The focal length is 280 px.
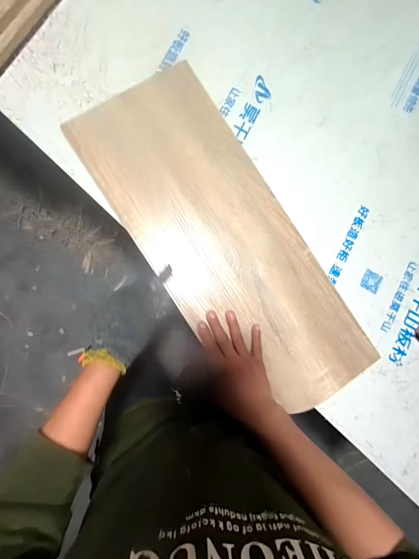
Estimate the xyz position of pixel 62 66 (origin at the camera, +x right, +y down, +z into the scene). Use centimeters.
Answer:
(-24.3, -35.3, 47.0)

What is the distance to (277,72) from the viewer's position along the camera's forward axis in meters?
0.500

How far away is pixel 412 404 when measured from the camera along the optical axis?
491 mm

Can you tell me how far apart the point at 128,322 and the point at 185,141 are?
0.977 feet

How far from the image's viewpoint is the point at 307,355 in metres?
0.463

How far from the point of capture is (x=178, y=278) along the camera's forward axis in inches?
17.78

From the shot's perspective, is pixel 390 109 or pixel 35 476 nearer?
pixel 35 476

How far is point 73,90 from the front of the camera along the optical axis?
0.469 m

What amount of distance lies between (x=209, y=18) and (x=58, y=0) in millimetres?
252

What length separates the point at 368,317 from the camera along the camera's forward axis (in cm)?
49.6

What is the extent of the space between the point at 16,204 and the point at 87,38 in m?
0.973

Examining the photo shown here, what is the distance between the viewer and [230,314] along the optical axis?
44.7 cm

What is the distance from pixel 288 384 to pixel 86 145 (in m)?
0.497

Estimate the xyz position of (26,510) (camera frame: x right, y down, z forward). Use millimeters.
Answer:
(-172, 217, 267)

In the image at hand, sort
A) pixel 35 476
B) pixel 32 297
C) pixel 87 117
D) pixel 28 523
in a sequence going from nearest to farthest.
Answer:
pixel 28 523 → pixel 35 476 → pixel 87 117 → pixel 32 297

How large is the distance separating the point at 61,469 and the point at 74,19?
0.662 metres

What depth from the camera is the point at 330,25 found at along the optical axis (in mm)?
513

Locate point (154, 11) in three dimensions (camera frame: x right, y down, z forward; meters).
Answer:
(-0.095, -0.461, 0.488)

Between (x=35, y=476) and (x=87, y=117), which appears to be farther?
(x=87, y=117)

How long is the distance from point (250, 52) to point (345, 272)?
0.420 m

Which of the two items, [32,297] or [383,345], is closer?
[383,345]

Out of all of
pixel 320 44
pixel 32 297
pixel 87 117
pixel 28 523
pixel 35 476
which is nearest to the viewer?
pixel 28 523

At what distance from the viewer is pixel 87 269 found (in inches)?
48.73
